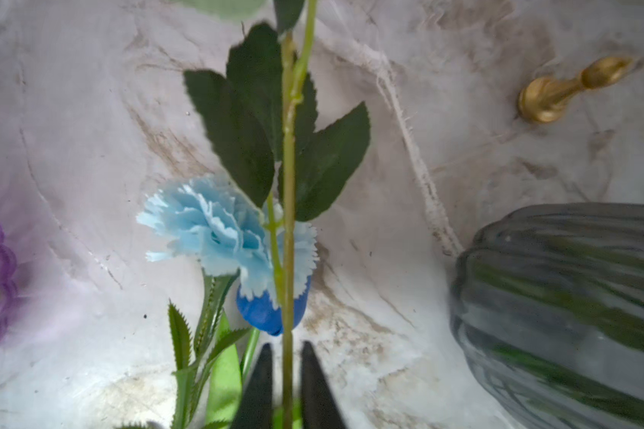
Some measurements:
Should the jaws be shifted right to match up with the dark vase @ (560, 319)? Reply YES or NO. YES
